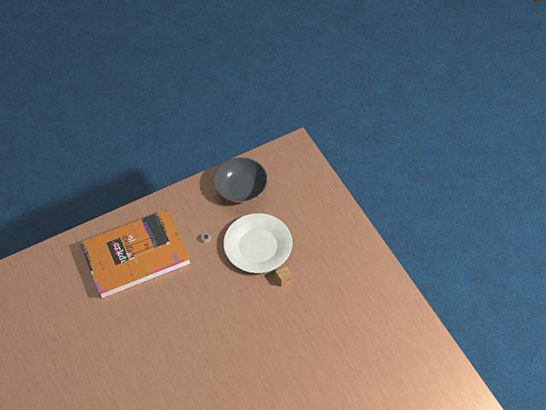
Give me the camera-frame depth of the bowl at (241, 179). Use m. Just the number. 2.06
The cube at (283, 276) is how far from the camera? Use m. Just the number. 1.89
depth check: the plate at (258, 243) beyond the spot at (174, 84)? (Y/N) N
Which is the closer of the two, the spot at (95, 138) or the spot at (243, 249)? spot at (243, 249)
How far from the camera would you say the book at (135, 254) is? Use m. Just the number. 1.93
